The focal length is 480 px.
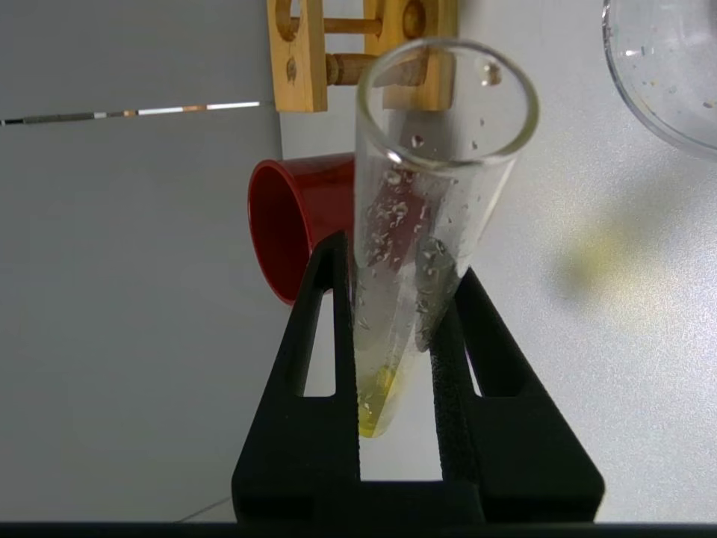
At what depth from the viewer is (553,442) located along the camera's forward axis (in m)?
0.074

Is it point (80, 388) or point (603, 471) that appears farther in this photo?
point (80, 388)

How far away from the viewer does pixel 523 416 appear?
0.078 m

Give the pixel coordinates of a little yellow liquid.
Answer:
[377,404]

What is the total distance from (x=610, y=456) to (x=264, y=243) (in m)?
0.218

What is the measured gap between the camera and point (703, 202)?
173 mm

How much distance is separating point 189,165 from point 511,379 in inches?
15.09

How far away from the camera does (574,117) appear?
0.204 meters

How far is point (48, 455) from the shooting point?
0.415 meters

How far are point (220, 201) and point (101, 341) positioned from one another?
0.528 feet

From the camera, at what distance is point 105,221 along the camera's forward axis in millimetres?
388

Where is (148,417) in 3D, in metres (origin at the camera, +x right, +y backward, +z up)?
(-0.203, -0.457, -0.143)

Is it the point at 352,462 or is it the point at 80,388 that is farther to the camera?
the point at 80,388

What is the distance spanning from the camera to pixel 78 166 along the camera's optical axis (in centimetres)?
36.7

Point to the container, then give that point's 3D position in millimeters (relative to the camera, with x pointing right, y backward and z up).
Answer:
(692, 113), at (109, -160, 51)

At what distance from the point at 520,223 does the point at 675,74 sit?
3.56 inches

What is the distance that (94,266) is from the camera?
15.51 inches

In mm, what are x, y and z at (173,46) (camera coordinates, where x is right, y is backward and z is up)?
(-147, -376, 177)

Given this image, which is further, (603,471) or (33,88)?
(33,88)
